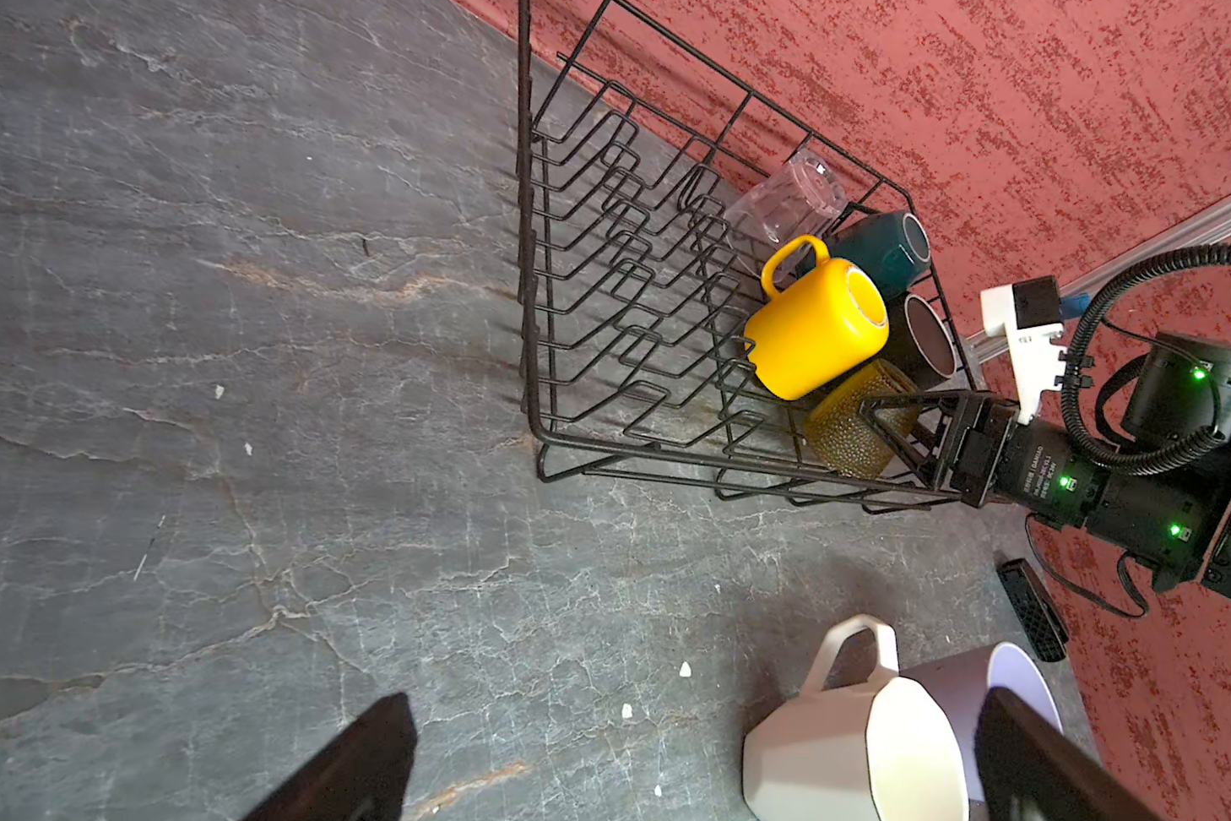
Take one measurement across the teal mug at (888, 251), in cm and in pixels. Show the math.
Actual span ~ 7.6 cm
Opposite edges: (858, 221), (917, 280)
Apparent span = sqrt((917 - 858)**2 + (280 - 221)**2) = 83 px
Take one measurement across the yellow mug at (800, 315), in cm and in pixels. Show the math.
Actual span ~ 10.5 cm
Opposite edges: (752, 343), (869, 277)
Apparent span = sqrt((869 - 752)**2 + (343 - 277)**2) = 134 px
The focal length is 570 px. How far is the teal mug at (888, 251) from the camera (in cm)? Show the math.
Distance from the camera = focal length * actual span / apparent span = 570 * 7.6 / 83 = 52.2 cm
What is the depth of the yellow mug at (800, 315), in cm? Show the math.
Distance from the camera = focal length * actual span / apparent span = 570 * 10.5 / 134 = 44.7 cm
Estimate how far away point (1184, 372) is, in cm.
31.2
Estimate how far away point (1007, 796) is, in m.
0.086
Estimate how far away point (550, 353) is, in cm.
38.8
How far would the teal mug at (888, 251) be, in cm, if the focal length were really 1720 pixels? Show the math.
Distance from the camera = focal length * actual span / apparent span = 1720 * 7.6 / 83 = 157.5 cm
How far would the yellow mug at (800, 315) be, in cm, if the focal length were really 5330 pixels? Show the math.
Distance from the camera = focal length * actual span / apparent span = 5330 * 10.5 / 134 = 417.6 cm
